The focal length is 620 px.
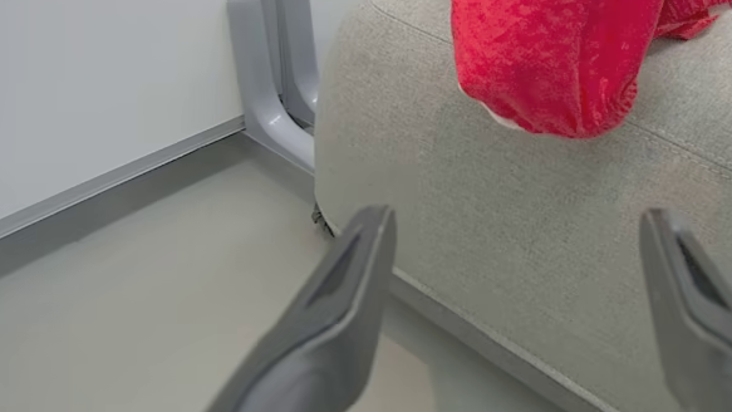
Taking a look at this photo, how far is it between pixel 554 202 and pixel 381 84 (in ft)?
0.532

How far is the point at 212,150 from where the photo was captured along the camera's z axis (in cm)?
86.1

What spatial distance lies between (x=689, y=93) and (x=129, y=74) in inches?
21.19

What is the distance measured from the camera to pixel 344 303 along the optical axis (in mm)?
80

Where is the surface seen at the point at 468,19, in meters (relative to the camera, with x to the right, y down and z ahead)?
(0.048, -0.087, 0.279)

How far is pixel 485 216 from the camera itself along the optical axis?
0.426m

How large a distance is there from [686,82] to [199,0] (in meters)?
0.511

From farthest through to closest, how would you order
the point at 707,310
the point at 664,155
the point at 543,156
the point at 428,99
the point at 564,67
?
1. the point at 428,99
2. the point at 543,156
3. the point at 664,155
4. the point at 564,67
5. the point at 707,310

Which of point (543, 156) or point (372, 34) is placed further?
point (372, 34)

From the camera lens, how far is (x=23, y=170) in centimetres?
63.9

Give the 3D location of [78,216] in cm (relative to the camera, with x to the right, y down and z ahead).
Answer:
(-31.6, 1.1, 76.2)

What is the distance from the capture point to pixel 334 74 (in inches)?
19.97

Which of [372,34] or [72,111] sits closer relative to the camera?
[372,34]

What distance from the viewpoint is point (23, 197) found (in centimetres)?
65.3

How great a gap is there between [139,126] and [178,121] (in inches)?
1.72

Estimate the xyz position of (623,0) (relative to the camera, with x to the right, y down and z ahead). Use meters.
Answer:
(0.117, -0.095, 0.263)

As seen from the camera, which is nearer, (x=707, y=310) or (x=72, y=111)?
(x=707, y=310)

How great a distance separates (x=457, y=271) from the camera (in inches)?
18.77

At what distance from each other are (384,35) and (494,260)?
18.7 centimetres

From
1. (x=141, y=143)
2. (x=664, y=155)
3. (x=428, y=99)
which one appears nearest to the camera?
(x=664, y=155)

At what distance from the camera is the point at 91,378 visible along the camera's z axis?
601 millimetres

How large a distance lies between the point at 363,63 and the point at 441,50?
2.76 inches

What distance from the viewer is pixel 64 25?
0.599 metres
